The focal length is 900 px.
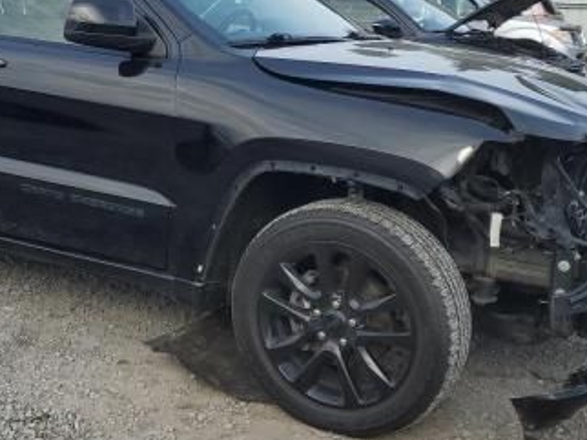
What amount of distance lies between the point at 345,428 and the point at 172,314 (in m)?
1.34

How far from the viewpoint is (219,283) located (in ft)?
11.6

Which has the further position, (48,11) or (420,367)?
(48,11)

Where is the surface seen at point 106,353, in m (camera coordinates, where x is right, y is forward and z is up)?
(-0.81, 3.87, -0.58)

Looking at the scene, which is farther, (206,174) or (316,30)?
(316,30)

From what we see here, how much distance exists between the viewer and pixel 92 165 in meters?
3.56

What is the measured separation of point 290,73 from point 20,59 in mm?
1200

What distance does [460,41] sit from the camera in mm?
6013

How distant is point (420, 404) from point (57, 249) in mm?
1620

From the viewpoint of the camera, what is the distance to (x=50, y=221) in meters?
3.69

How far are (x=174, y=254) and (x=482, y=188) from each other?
3.86ft

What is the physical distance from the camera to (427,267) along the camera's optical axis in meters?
3.04

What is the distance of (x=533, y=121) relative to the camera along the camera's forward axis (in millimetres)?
2996

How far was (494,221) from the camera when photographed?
10.2 feet

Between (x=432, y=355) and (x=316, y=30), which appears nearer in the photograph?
(x=432, y=355)

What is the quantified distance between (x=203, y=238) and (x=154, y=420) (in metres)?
0.70

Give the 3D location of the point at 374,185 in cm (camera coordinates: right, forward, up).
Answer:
(28, 316, 12)

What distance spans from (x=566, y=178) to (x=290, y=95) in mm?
972

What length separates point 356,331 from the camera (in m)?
3.20

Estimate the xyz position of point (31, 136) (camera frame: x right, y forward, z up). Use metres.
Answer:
(-1.09, 3.65, 0.35)

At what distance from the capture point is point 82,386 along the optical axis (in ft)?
11.7
